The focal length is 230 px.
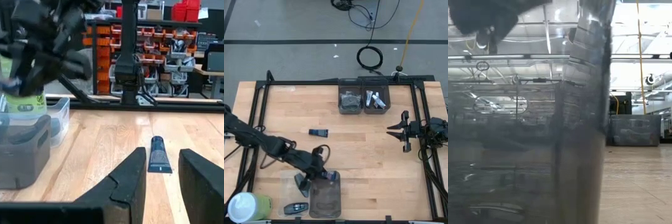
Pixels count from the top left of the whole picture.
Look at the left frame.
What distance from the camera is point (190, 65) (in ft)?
7.102

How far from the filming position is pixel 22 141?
0.447 m

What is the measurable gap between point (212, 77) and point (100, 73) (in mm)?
1277

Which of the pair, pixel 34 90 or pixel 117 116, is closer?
pixel 34 90

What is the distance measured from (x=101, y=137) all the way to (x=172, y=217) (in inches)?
11.17

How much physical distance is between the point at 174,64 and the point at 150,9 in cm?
56.1

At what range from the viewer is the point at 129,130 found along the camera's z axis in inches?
23.29

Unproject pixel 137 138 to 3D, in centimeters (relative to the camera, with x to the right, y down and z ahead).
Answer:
(6.2, 6.3, 54.9)

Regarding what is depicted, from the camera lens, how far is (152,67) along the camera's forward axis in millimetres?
2252

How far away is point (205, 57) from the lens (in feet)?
6.916

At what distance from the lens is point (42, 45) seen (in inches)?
15.02

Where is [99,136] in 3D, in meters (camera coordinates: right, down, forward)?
(-0.029, 0.059, 0.563)

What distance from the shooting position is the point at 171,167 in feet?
1.368

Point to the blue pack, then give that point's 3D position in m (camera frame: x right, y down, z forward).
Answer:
(157, 155), at (0.090, 0.084, 0.440)

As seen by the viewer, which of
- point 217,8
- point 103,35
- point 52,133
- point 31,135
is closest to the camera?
point 31,135

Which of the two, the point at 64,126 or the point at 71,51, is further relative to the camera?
the point at 64,126

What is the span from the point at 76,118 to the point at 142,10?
1791 mm

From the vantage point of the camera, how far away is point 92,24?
2.471 metres
